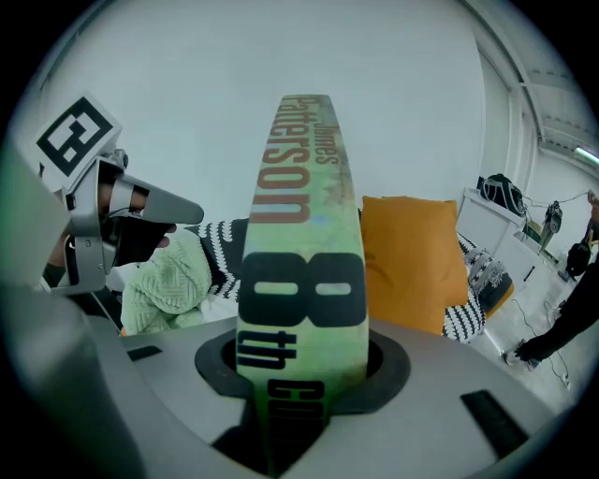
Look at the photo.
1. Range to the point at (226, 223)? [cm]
62.5cm
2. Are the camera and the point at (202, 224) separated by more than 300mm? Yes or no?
yes
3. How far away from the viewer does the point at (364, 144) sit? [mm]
541mm
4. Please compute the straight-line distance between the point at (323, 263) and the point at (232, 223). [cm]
66.5cm
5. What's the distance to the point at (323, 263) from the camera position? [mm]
58mm
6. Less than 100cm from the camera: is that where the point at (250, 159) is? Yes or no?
yes
